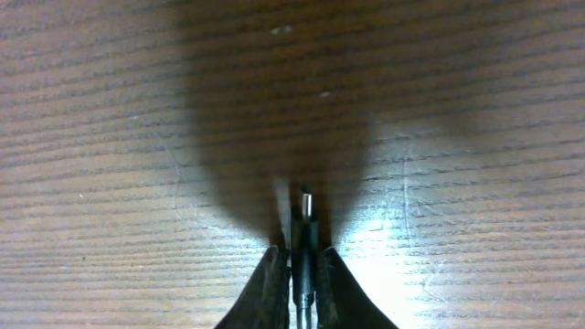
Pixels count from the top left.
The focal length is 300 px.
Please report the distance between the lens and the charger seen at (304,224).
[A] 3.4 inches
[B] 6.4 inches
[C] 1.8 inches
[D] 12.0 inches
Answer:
A
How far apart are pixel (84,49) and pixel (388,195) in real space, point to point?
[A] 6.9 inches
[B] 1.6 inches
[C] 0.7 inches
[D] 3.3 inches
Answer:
D
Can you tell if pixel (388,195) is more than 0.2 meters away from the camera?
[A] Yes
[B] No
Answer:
B
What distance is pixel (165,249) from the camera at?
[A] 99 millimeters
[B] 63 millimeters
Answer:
A
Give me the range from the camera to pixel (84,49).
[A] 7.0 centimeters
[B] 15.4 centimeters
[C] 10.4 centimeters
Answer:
A
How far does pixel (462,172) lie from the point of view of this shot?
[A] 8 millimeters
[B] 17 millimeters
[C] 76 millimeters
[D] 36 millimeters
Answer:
C
